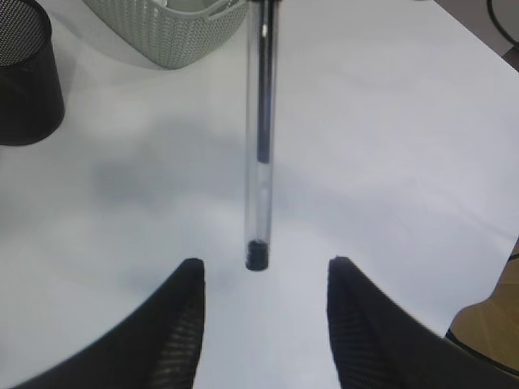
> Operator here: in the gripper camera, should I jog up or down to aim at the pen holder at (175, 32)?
up
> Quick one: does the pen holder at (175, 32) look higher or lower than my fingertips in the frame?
higher
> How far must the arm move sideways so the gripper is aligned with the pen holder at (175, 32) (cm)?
8.6 cm left
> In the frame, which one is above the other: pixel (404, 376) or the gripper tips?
the gripper tips
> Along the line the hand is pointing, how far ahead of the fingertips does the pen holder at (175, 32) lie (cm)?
31.1 cm
